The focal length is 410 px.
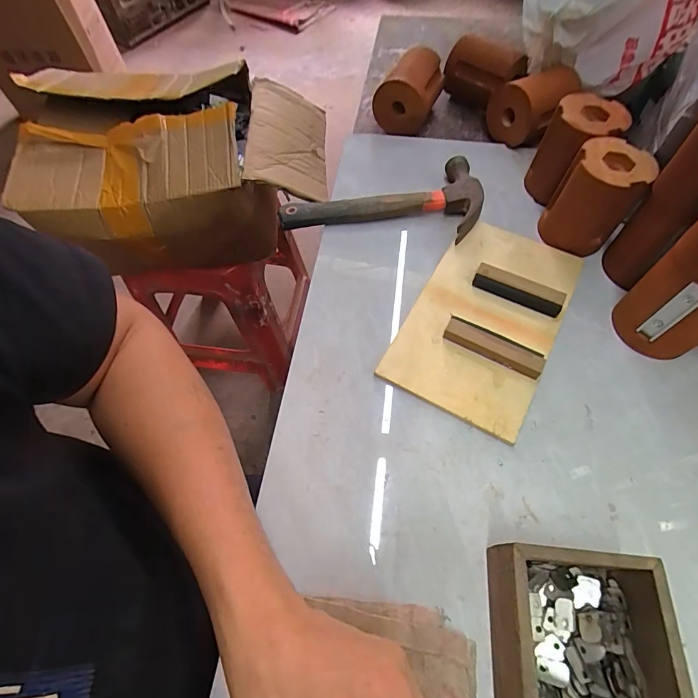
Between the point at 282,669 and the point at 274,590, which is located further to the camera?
the point at 274,590

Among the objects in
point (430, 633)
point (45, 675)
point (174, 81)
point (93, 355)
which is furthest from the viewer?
point (174, 81)

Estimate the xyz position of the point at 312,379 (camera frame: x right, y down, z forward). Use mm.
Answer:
(-37, 31, 412)

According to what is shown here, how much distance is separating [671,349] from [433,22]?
29.07 inches

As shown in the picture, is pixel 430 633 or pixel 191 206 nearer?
pixel 430 633

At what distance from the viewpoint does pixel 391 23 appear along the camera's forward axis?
2.403ft

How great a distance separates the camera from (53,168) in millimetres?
679

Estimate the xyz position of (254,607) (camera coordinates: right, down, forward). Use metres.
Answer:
(-0.047, 0.130, 0.204)

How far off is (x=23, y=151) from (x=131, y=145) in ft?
0.640

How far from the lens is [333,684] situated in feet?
0.599

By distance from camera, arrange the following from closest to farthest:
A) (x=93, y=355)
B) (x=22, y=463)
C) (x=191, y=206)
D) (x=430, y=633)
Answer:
1. (x=22, y=463)
2. (x=93, y=355)
3. (x=430, y=633)
4. (x=191, y=206)

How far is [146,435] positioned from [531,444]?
12.58 inches

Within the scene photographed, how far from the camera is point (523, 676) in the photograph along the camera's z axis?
0.246 m

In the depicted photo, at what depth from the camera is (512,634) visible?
26.2 cm

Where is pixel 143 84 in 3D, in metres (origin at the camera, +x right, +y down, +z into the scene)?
(-0.423, -0.544, 0.836)

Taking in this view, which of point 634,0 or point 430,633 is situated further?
point 634,0

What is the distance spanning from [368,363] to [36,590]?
0.986 ft

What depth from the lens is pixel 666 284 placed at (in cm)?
36.7

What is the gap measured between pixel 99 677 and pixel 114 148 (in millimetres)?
739

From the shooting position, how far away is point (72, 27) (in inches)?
74.13

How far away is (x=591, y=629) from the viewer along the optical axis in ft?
0.943

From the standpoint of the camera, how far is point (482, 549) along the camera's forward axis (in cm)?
33.5

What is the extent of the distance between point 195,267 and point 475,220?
0.541 metres
